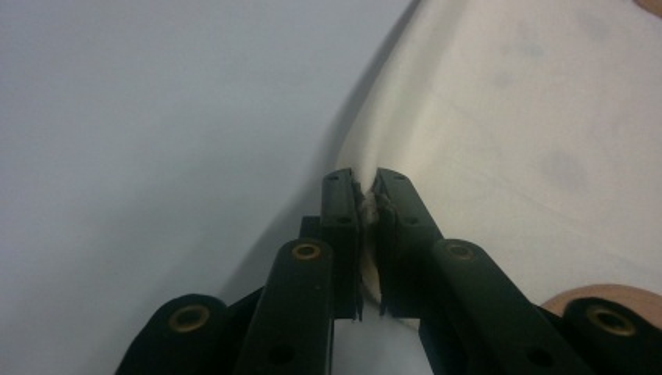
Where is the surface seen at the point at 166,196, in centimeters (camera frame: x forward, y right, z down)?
(11.7, -5.7, 0.3)

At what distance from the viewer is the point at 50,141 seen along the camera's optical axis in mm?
121

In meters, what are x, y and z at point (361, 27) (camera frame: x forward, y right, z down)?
(0.169, 0.015, -0.080)

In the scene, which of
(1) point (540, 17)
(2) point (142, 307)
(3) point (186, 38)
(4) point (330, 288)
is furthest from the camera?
(1) point (540, 17)

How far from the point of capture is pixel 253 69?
0.147 metres

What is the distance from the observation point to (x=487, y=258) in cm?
6.9

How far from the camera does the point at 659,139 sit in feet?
0.529

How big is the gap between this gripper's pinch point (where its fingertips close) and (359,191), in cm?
1.3

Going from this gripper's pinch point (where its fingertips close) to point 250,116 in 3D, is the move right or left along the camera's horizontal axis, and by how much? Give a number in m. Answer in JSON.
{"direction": "left", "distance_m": 0.042}

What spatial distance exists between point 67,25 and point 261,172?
11.1 centimetres

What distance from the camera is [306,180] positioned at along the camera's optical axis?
0.127 metres

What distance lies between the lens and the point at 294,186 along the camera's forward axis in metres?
0.125

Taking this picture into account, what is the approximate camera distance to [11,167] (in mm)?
115

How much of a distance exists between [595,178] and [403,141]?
8.9cm

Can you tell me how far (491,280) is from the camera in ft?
0.205

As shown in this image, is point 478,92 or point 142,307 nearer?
point 142,307

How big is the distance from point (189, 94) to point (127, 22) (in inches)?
2.02

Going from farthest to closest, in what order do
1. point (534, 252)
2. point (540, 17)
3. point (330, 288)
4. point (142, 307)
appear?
point (540, 17), point (534, 252), point (142, 307), point (330, 288)

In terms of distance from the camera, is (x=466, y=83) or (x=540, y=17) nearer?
(x=466, y=83)

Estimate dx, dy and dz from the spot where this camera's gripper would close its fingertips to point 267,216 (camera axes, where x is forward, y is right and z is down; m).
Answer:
(0.005, -0.032, 0.002)

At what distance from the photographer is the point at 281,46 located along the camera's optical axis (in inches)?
6.14

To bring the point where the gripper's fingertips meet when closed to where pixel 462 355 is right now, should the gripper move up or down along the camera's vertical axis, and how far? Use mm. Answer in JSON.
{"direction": "down", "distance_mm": 21}

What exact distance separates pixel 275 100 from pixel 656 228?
0.542 feet

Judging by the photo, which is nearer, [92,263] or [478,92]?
[92,263]

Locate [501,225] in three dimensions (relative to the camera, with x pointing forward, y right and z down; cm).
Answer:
(11.5, 5.8, 1.3)

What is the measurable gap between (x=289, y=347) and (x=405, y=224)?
4.0 centimetres

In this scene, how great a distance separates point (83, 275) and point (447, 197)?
0.393 feet
